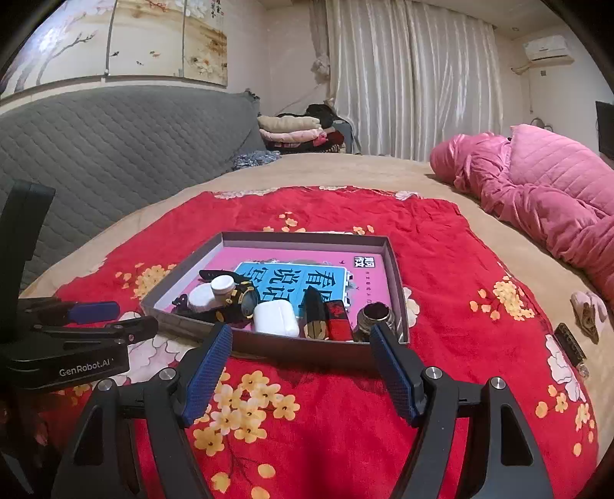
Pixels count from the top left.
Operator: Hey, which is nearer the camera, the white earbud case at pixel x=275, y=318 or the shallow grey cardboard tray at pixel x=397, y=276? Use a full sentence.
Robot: Checking the white earbud case at pixel x=275, y=318 against the shallow grey cardboard tray at pixel x=397, y=276, the one with less depth is the white earbud case.
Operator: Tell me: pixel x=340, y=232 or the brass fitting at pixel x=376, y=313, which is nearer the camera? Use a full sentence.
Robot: Depth-wise, of pixel x=340, y=232 and the brass fitting at pixel x=376, y=313, the nearer is the brass fitting at pixel x=376, y=313.
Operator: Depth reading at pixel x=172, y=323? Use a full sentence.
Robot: The distance between the camera and pixel x=172, y=323 comes out to 234 mm.
